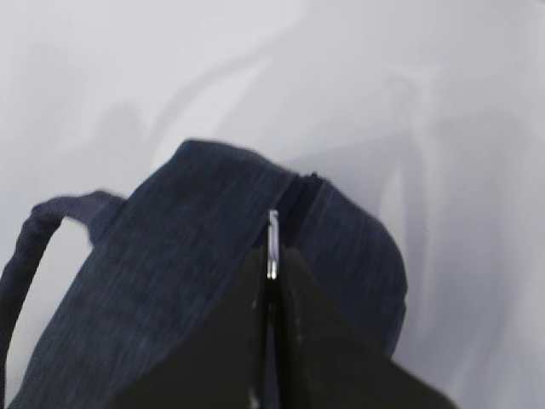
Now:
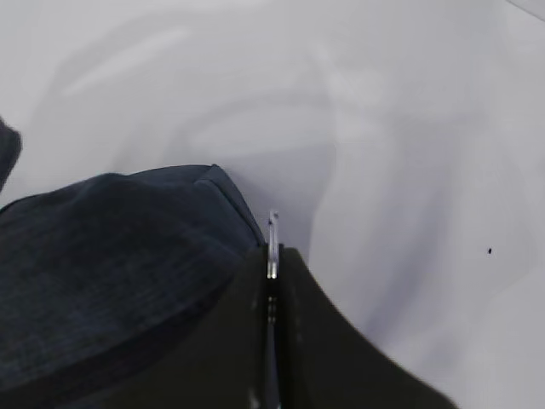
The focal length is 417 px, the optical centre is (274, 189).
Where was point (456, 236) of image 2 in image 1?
out of view
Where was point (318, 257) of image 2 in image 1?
[415, 261]
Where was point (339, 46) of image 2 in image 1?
[428, 70]
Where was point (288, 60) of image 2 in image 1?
[381, 84]
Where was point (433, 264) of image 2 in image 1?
[526, 268]
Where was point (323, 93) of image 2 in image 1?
[414, 112]
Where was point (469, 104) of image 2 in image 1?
out of view
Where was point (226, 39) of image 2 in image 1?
[325, 67]
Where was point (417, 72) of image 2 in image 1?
[503, 92]
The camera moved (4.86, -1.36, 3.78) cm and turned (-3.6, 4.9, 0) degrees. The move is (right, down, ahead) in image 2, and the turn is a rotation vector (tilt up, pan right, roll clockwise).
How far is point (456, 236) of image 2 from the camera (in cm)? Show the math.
Match in image 1: out of view, so can't triangulate
Depth by eye ≈ 29.5 cm
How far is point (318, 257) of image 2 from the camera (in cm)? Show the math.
Match in image 1: (415, 261)
Lens distortion: small
With the camera's turn undone = (415, 261) rotated by (3.6, -4.9, 0) degrees = (375, 233)
Disparity in x = 375 - 318 = 57 px
Pixels from centre = 375 - 274 = 101 px
Depth = (focal length · move right - pixels from centre · move ahead) / disparity = (417 · 4.86 - 101 · 3.78) / 57 = (2026.62 - 381.78) / 57 = 1644.84 / 57 = 28.9 cm
